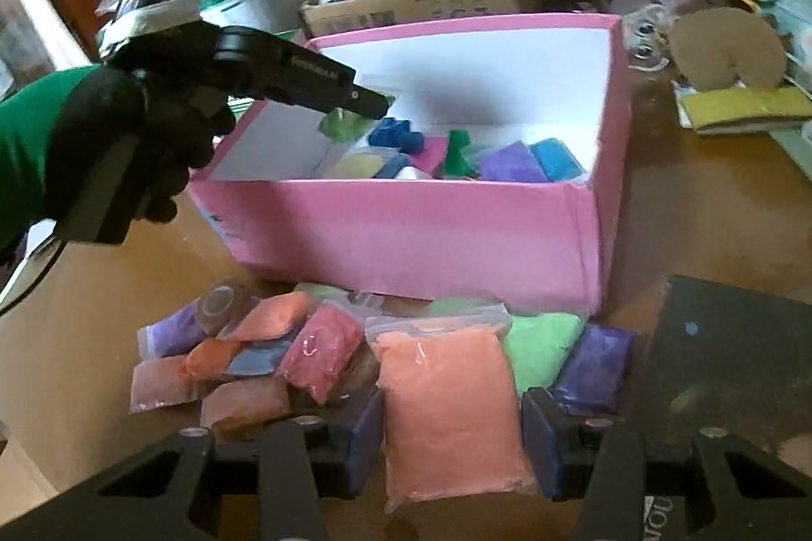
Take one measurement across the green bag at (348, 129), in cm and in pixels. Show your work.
Real size ≈ 3.0 cm
Opposite edges: (321, 118), (364, 135)
Size in pixels = √((364 - 321)² + (135 - 118)²) = 46 px
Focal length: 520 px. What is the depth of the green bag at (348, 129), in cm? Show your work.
Depth = focal length × real size / size in pixels = 520 × 3.0 / 46 = 33.9 cm
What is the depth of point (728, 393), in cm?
23.4
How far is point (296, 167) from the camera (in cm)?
46.1
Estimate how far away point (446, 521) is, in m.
0.265
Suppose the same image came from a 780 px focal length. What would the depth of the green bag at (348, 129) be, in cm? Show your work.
Depth = focal length × real size / size in pixels = 780 × 3.0 / 46 = 50.9 cm
